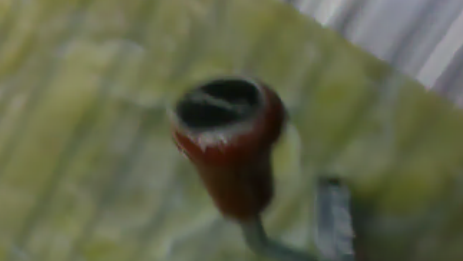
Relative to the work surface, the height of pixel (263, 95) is 200 mm.
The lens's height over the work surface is 442 mm.
